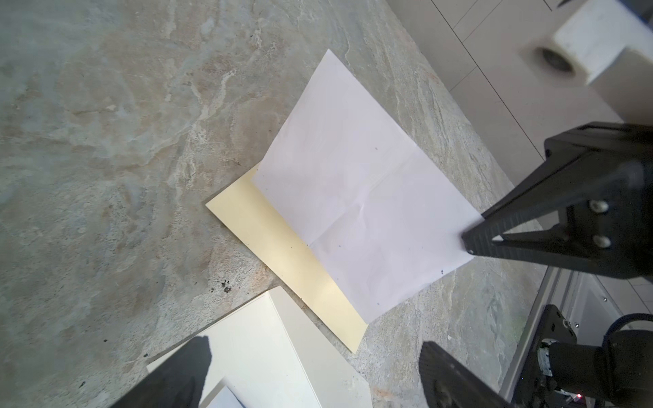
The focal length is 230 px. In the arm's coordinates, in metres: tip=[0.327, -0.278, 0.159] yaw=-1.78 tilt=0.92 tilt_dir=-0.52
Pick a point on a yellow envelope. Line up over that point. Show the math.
Yellow envelope: pixel (241, 207)
Where the gripper would land: (254, 332)
Error right in the image: about -0.026 m
Error up in the image: about 0.118 m
Image right, in the arm's axes = (cos(yaw), sin(yaw)) = (cos(-1.78), sin(-1.78)) = (-0.208, -0.978)
Image up, in the arm's axes = (-sin(yaw), cos(yaw)) = (0.978, -0.208)
Move = error right * image right + error up * image up = -0.026 * (-0.208, -0.978) + 0.118 * (0.978, -0.208) = (0.121, 0.001) m
Target = tip + move = (0.327, -0.278) + (0.121, 0.001) = (0.448, -0.277) m
Length of the move = sqrt(0.121^2 + 0.001^2) = 0.121 m
Already lined up (within 0.02 m)? 0.121 >= 0.02, so no
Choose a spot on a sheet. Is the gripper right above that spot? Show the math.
Sheet: pixel (379, 214)
Where the gripper would land: (254, 332)
Error right in the image: about 0.070 m
Error up in the image: about 0.080 m
Image right, in the arm's axes = (cos(yaw), sin(yaw)) = (cos(-1.78), sin(-1.78)) = (-0.208, -0.978)
Image up, in the arm's axes = (-sin(yaw), cos(yaw)) = (0.978, -0.208)
Move = error right * image right + error up * image up = 0.070 * (-0.208, -0.978) + 0.080 * (0.978, -0.208) = (0.064, -0.085) m
Target = tip + move = (0.327, -0.278) + (0.064, -0.085) = (0.391, -0.363) m
Length of the move = sqrt(0.064^2 + (-0.085)^2) = 0.106 m
Lined up (within 0.02 m)? 0.106 >= 0.02, so no
